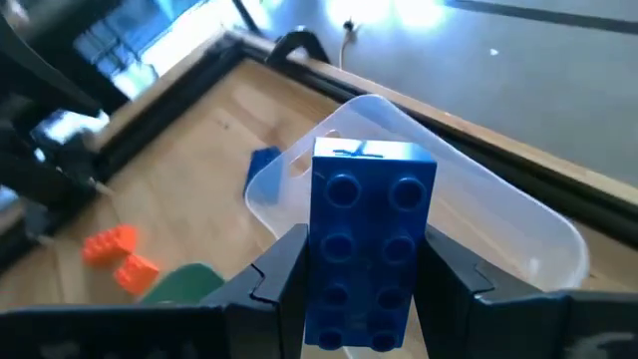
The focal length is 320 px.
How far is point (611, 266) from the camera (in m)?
0.215
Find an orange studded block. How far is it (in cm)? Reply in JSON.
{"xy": [136, 274], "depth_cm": 34.7}
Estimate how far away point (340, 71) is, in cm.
42.6
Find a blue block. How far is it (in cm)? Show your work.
Position in the image: (373, 175)
Opposite edges: (309, 242), (415, 248)
Apparent span = √((415 - 309)² + (248 - 242)²) = 106 px
Actual span ≈ 2.8 cm
Distance = focal length · actual span / apparent span = 320 · 2.8 / 106 = 8.5 cm
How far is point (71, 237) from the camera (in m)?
0.462
